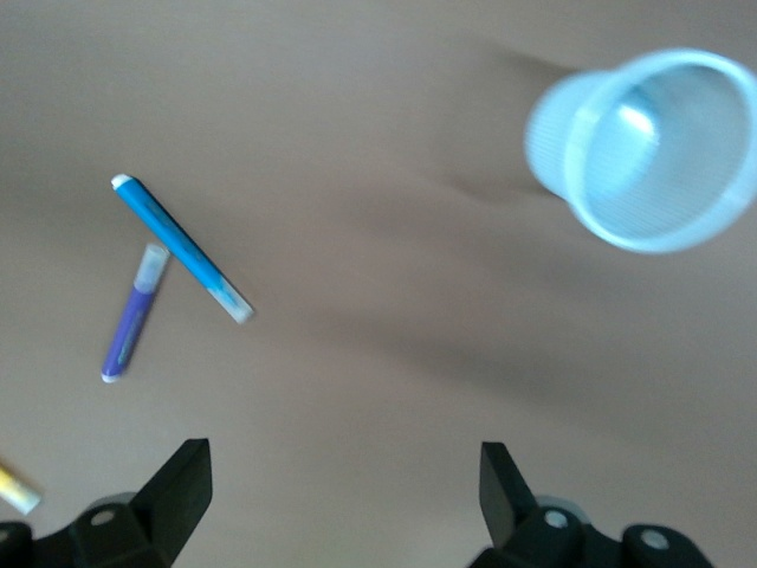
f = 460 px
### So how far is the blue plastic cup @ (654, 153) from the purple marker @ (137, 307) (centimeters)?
Roughly 37.6 cm.

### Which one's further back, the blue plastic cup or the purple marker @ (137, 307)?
The purple marker.

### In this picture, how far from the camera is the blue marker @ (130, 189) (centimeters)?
Roughly 31.3 cm.

